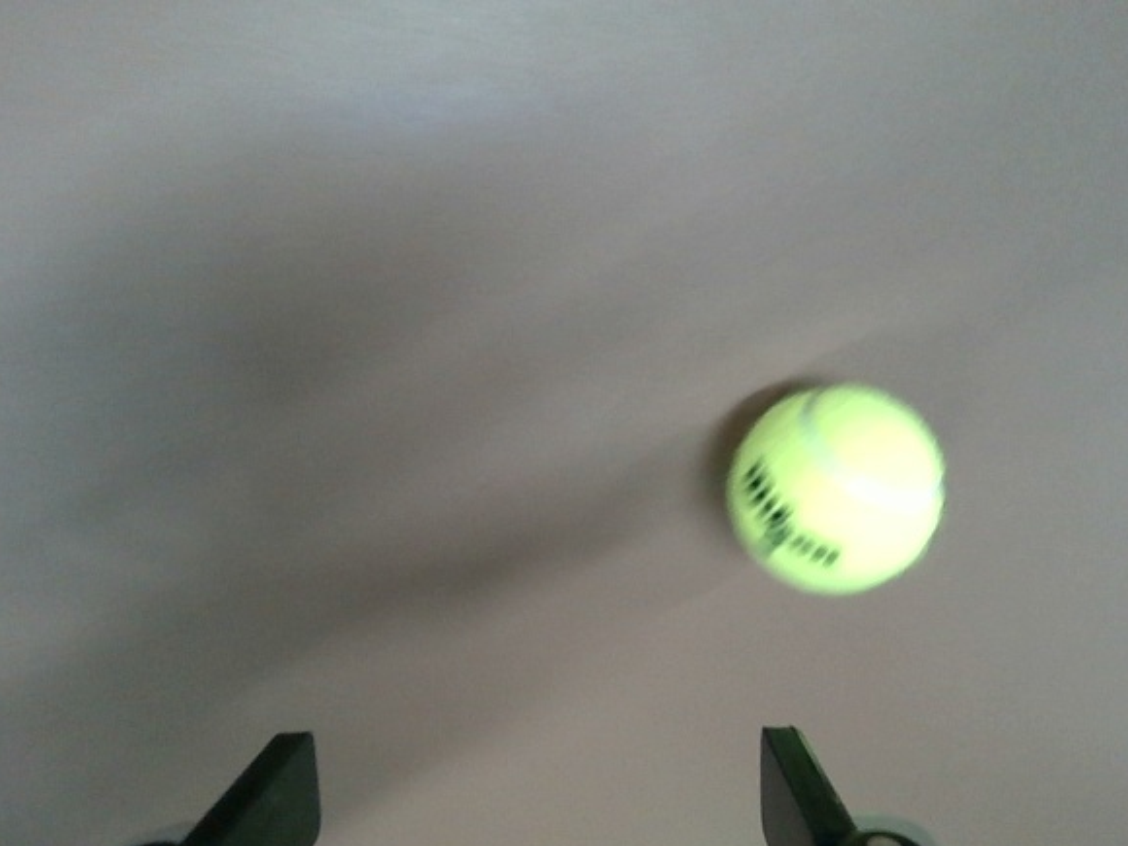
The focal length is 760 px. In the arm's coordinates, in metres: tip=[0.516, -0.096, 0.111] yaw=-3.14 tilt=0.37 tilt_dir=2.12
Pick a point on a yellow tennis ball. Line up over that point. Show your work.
Yellow tennis ball: at (839, 471)
Spot straight below the gripper: (489, 503)
Error right in the picture ≈ 0.104 m
Error up in the picture ≈ 0.025 m
Picture right, in the arm's axes = (cos(yaw), sin(yaw)) = (cos(-3.14), sin(-3.14)) = (-1.000, -0.002)
Picture up, in the arm's axes = (-sin(yaw), cos(yaw)) = (0.002, -1.000)
Move = error right * picture right + error up * picture up = 0.104 * (-1.000, -0.002) + 0.025 * (0.002, -1.000) = (-0.104, -0.025) m
Goal = tip + move = (0.516, -0.096) + (-0.104, -0.025) = (0.412, -0.121) m
Distance to move = sqrt((-0.104)^2 + (-0.025)^2) = 0.107 m
Lined up before the move (within 0.02 m)? 0.107 >= 0.02, so no
